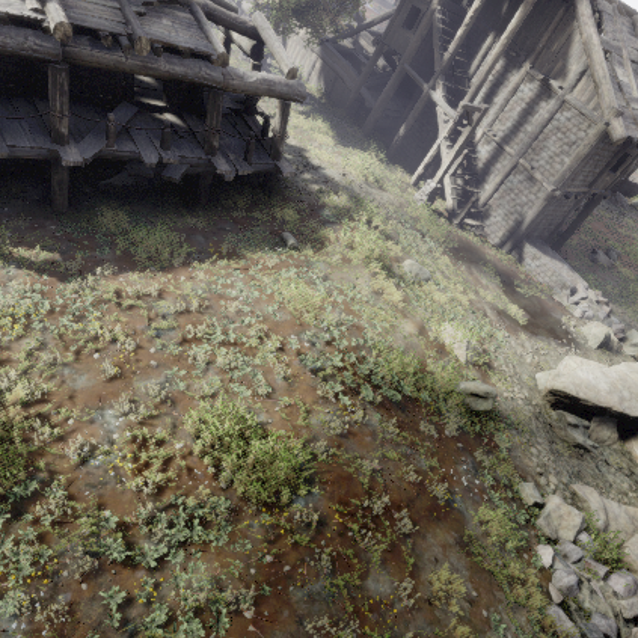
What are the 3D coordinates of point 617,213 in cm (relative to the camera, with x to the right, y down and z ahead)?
(2404, -828, 4071)

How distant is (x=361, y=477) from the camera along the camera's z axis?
8711 millimetres

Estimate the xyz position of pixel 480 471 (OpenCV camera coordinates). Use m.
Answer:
(3.65, 3.50, 10.75)

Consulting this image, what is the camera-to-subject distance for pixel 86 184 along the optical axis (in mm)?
14693

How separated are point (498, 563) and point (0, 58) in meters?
16.0

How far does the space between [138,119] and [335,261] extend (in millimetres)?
7056

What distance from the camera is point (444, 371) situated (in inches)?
477

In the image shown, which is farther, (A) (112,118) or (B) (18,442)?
(A) (112,118)

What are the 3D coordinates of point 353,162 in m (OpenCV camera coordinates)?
(1.44, -6.59, 21.53)

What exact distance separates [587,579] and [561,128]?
19.0 metres

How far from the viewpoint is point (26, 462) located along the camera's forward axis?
7.53 meters

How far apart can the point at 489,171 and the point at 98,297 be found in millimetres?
20198

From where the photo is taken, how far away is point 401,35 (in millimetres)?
25870

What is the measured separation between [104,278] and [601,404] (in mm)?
14094

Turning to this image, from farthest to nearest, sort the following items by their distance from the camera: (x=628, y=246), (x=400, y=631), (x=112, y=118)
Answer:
(x=628, y=246) → (x=112, y=118) → (x=400, y=631)

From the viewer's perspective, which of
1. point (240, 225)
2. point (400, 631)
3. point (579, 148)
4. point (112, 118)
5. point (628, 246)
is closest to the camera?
point (400, 631)

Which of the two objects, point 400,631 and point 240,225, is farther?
point 240,225

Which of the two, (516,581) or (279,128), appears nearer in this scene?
(516,581)

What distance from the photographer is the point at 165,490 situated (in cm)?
782

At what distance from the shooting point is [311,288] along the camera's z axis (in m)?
13.6

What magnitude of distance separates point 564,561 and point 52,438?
1014 centimetres

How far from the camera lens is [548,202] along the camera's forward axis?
73.7 ft

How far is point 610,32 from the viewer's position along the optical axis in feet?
72.0
